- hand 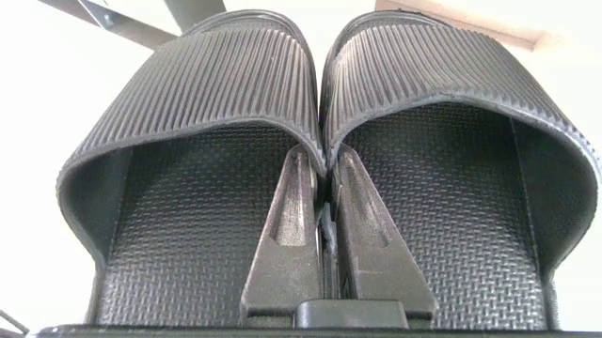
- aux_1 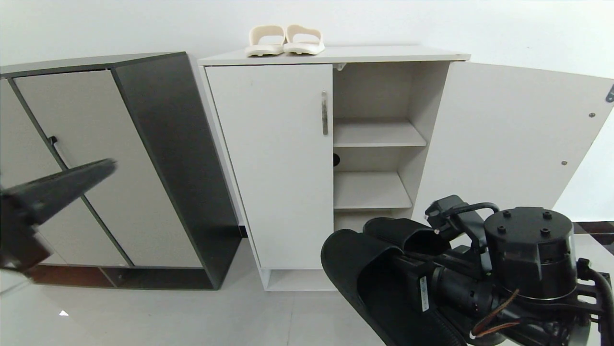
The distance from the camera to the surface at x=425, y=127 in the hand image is 13.2 centimetres.
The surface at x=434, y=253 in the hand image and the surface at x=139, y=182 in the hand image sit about 12.1 centimetres from each other.
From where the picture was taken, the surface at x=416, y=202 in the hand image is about 12.3 centimetres away.
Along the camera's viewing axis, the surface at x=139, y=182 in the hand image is 12.8 centimetres out.
